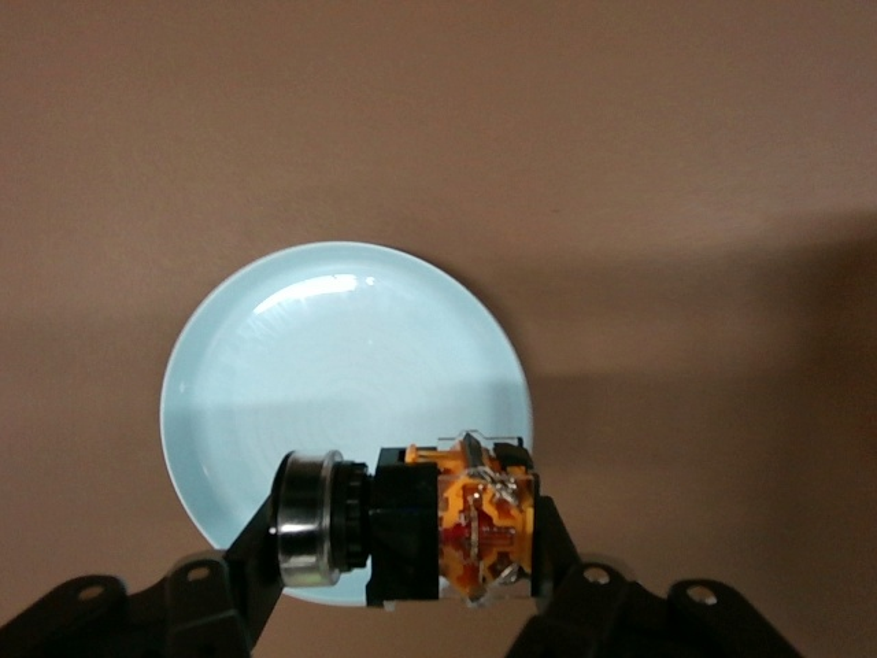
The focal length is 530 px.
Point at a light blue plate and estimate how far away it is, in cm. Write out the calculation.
Pixel: (348, 348)
Edge pixels: (162, 429), (494, 319)
Span in pixels = √((494 − 162)² + (429 − 319)²) = 350 px
Actual span ≈ 17.4 cm
Distance = focal length × actual span / span in pixels = 530 × 17.4 / 350 = 26.3 cm
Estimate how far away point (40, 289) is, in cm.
27.6
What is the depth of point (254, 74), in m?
0.263
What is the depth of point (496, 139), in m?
0.266
